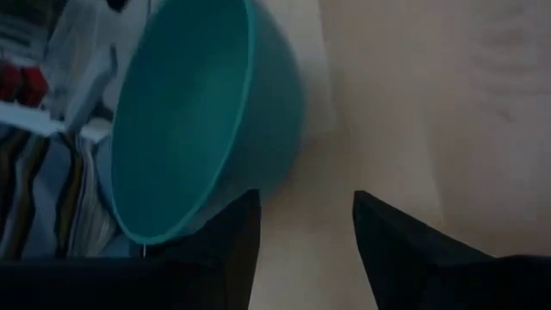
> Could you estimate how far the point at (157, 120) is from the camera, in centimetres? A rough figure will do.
21 centimetres
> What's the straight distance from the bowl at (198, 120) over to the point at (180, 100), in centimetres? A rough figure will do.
2 centimetres
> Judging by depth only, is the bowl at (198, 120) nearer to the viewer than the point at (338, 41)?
no
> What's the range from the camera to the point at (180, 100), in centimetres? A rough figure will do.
22 centimetres
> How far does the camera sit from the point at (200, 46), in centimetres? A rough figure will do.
20 centimetres
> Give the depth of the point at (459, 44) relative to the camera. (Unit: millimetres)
125 millimetres
